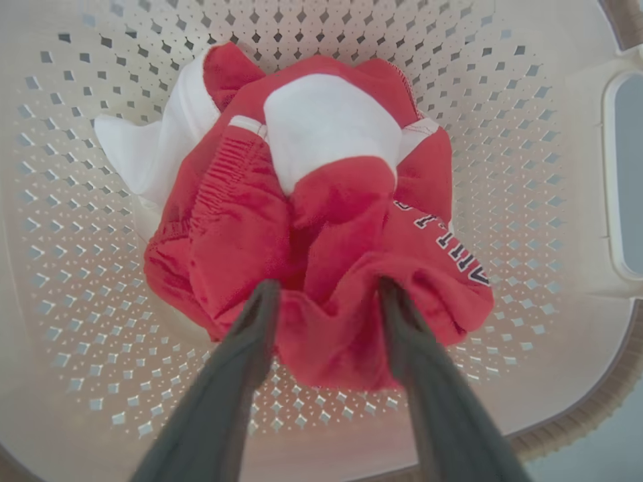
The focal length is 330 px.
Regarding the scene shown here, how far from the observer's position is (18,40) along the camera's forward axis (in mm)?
139

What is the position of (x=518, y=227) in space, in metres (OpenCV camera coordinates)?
(0.110, -0.007, 0.177)

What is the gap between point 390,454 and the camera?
0.141 m

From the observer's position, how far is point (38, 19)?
0.135 meters

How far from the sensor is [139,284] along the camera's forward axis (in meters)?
0.220

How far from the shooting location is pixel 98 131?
0.188 m

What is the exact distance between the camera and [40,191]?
0.176 metres

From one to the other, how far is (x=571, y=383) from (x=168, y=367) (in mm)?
213

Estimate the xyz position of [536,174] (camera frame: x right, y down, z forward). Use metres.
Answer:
(0.112, -0.035, 0.164)

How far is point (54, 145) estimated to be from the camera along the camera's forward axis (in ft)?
0.587

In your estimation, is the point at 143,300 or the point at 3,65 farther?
the point at 143,300

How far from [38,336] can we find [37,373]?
19 millimetres

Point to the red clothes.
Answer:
[315, 200]

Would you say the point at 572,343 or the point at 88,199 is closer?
the point at 572,343

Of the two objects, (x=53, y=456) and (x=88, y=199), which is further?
(x=88, y=199)

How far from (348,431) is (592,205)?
155 millimetres

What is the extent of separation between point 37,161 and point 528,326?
0.276m

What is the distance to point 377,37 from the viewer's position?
0.571ft
